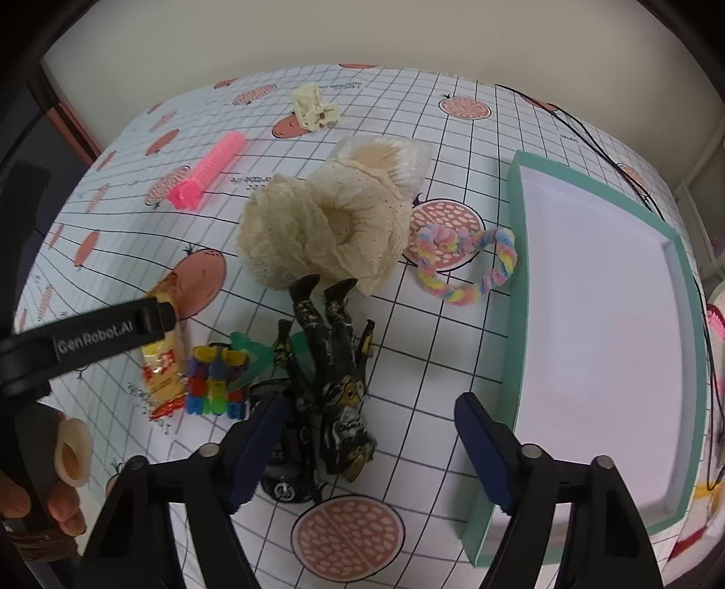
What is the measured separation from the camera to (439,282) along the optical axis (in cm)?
15.9

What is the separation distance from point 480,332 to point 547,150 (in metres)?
0.246

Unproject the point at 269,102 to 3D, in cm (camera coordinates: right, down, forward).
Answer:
(-14.1, -31.2, 29.2)

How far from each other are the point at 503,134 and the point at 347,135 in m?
0.172

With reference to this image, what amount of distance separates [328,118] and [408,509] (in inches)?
13.01

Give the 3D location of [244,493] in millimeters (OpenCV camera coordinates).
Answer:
(-36, 51, 65)

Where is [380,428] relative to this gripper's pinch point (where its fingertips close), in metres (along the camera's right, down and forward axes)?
(0.006, 0.026, 0.020)

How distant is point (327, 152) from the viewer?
0.232 metres

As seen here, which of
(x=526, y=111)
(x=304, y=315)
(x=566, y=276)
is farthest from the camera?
(x=526, y=111)

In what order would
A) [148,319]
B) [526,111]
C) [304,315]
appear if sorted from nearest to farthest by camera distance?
1. [148,319]
2. [304,315]
3. [526,111]

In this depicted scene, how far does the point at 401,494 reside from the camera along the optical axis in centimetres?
13.6

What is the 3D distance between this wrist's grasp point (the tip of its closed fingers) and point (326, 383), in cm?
2.2

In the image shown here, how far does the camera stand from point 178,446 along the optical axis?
15.0 centimetres

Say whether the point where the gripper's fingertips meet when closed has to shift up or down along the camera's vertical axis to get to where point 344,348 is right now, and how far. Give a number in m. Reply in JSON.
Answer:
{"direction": "up", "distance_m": 0.022}

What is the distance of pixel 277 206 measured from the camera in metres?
0.145

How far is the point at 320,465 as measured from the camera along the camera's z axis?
14.4 cm

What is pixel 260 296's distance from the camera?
0.184 m

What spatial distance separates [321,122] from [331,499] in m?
0.318

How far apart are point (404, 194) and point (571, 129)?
31.9 centimetres

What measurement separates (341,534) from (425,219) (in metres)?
0.220

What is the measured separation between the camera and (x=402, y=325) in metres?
0.169

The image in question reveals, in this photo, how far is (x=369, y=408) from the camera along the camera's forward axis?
0.505 ft

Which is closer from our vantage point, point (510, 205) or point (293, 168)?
point (510, 205)

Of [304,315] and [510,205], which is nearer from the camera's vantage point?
[304,315]

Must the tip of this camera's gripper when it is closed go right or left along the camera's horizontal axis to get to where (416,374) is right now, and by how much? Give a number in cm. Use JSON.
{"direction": "right", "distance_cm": 2.7}

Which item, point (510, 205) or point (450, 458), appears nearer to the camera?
point (450, 458)

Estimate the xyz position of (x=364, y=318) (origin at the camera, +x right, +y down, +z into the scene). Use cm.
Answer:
(-0.2, 0.0, 17.2)
